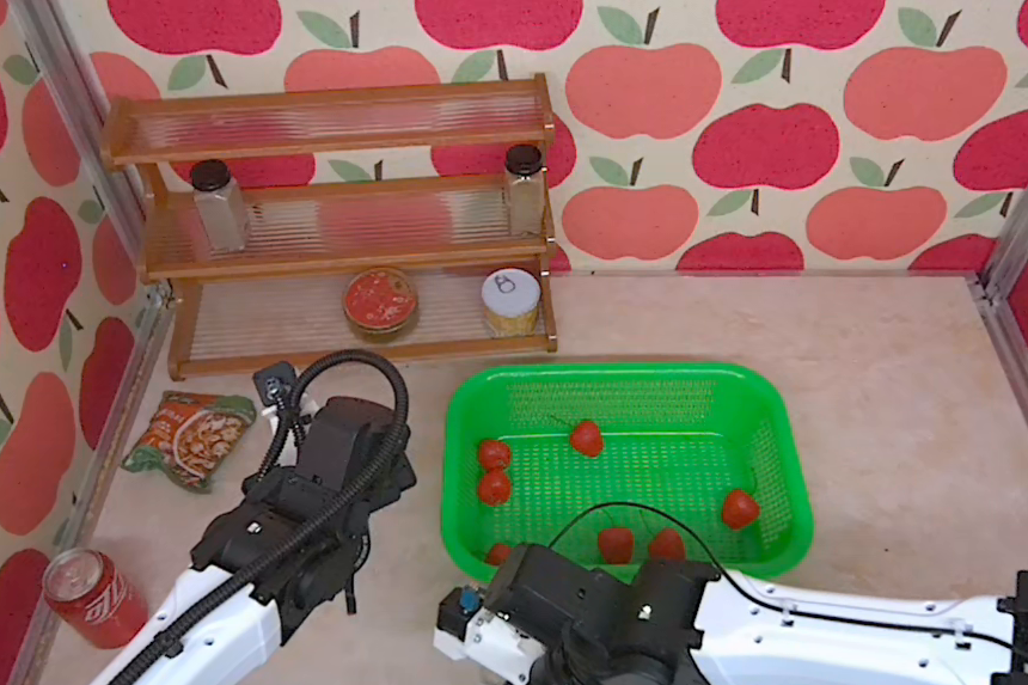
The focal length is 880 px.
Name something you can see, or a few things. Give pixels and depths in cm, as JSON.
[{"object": "wooden three-tier shelf", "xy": [346, 222], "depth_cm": 118.4}, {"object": "yellow pull-tab can", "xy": [512, 298], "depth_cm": 112.5}, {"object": "red round tin", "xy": [378, 305], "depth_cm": 114.0}, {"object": "soup seasoning packet", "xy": [191, 436], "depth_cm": 104.2}]
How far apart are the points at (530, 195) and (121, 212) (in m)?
0.547
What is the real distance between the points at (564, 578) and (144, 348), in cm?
84.0
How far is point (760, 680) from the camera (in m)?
0.544
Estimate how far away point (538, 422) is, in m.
1.049
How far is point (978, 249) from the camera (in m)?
1.238
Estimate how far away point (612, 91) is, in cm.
106.2
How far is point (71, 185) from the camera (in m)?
1.056
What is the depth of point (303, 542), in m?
0.558
